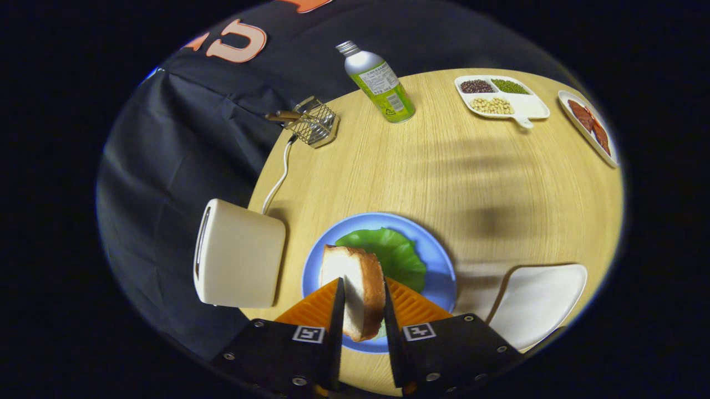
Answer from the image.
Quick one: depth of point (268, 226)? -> Roughly 30 cm
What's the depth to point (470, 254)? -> Roughly 16 cm
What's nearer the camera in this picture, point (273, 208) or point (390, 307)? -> Point (390, 307)
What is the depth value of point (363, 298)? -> Roughly 11 cm
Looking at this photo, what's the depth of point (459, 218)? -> Roughly 19 cm
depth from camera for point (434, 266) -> Roughly 17 cm
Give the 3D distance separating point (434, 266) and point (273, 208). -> Roughly 39 cm
